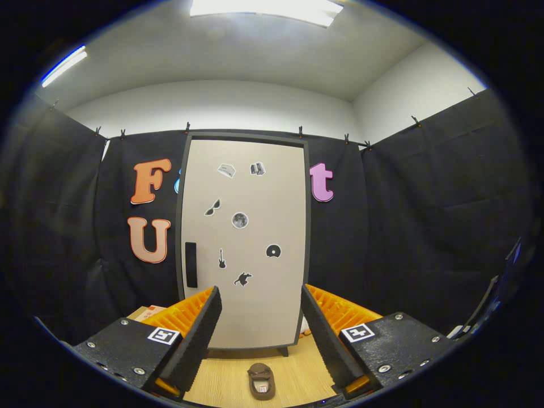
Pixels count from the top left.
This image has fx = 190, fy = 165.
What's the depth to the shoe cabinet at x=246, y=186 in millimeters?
499 millimeters
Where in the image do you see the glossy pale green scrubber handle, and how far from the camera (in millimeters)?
I can't see the glossy pale green scrubber handle here.
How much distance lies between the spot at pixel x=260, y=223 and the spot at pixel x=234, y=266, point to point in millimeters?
147 millimeters
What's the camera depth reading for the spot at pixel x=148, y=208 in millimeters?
880 millimeters
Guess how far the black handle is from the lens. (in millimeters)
402 millimeters
